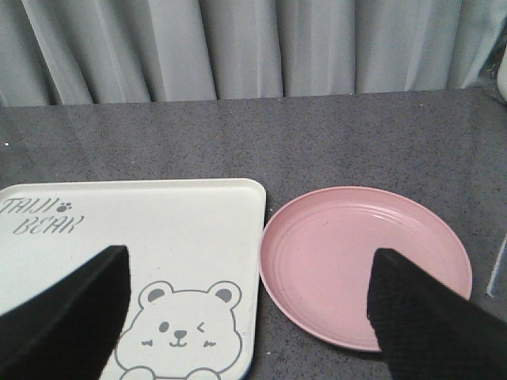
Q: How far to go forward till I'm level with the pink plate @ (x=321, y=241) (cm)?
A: Along the gripper's pointing direction, the pink plate @ (x=321, y=241) lies ahead of the fingertips by 27.3 cm.
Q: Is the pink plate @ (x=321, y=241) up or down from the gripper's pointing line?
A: To aim directly at the pink plate @ (x=321, y=241), the end effector must shift, in its own frame, down.
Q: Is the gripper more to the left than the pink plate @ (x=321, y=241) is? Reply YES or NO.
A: YES.
